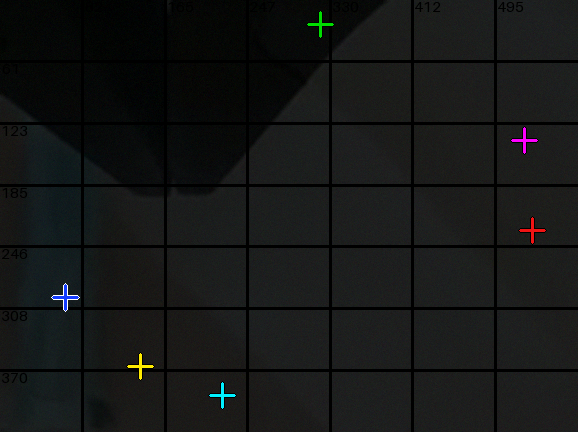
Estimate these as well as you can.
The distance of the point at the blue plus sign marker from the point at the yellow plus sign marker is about 18 millimeters.
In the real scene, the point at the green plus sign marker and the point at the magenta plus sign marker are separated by 124 millimeters, point to point.
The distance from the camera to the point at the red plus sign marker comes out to 183 millimeters.
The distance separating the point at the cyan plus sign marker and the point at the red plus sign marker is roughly 67 millimeters.
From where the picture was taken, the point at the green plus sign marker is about 68 millimeters away.
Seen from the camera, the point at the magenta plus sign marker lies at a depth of 185 millimeters.
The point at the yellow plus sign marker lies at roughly 170 millimeters from the camera.
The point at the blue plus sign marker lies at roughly 167 millimeters from the camera.
